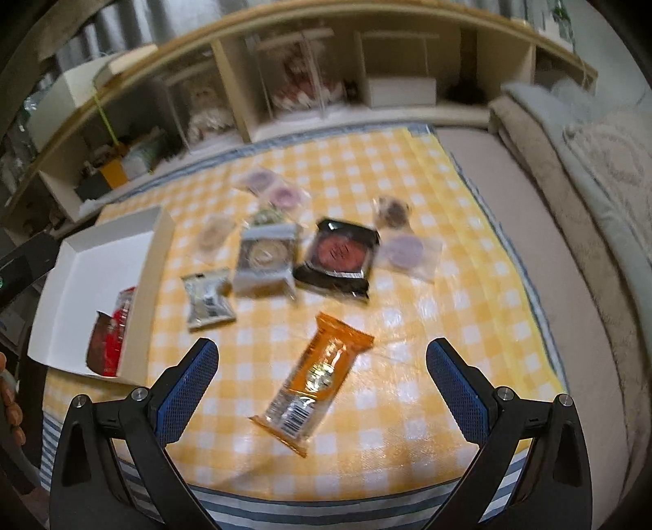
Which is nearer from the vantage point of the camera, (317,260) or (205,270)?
(317,260)

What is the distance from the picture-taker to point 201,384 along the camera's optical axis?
85 millimetres

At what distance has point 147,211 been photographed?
0.328 meters

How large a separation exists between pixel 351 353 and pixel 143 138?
2.578 ft

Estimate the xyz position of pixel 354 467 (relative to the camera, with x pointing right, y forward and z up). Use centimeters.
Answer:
(2.8, 15.8, -16.2)

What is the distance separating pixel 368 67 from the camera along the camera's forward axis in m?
0.436

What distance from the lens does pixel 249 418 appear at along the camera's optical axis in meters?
0.200

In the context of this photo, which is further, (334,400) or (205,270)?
(205,270)

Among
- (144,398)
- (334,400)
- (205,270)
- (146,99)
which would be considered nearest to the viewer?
(144,398)

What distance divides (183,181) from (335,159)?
0.299 m

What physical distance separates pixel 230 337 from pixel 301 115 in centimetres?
47.2

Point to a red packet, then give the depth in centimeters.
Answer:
(109, 340), 22.6 centimeters

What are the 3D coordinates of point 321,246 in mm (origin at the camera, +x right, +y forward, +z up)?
(2, 268, 23)

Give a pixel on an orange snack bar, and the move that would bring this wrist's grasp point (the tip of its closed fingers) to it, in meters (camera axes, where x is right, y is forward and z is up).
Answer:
(316, 374), offset (-0.005, 0.069, -0.052)

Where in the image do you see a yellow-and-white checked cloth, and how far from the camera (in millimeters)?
(448, 309), 232 millimeters

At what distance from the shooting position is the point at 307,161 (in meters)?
0.384

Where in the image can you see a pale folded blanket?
(602, 162)

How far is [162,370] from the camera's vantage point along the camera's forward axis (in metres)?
0.236

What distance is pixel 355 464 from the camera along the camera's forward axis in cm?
15.9

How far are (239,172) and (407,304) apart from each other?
337 millimetres

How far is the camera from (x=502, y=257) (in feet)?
0.808
